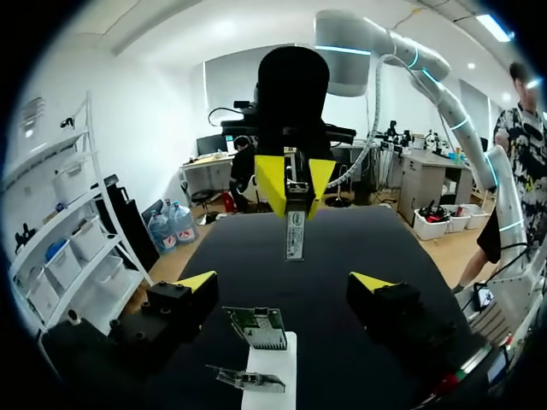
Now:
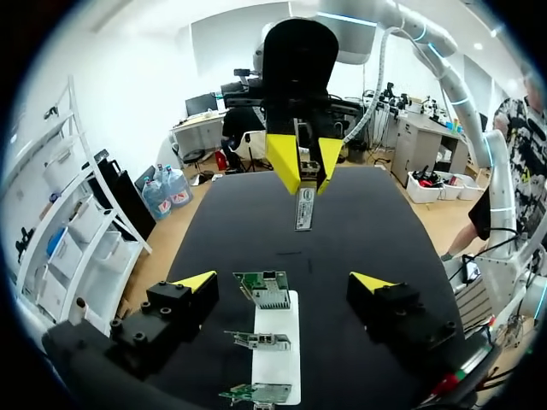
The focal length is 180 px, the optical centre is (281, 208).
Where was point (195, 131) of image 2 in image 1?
[204, 170]
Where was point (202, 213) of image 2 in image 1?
[204, 249]
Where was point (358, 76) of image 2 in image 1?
[362, 117]
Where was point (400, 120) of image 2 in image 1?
[404, 157]
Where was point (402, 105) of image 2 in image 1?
[406, 142]
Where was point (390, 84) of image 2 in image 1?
[392, 123]
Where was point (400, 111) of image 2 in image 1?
[404, 149]
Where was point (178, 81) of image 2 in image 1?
[190, 119]
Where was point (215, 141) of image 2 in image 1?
[224, 183]
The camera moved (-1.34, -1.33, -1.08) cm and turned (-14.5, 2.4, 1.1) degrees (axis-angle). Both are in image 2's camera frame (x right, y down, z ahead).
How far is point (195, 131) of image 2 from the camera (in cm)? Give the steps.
In image 1: (204, 170)
Lens distortion: too large to triangulate
Estimated depth ≈ 280.0 cm
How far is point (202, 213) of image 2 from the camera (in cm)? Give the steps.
In image 1: (204, 249)
Lens distortion: too large to triangulate
Estimated depth ≈ 53.4 cm
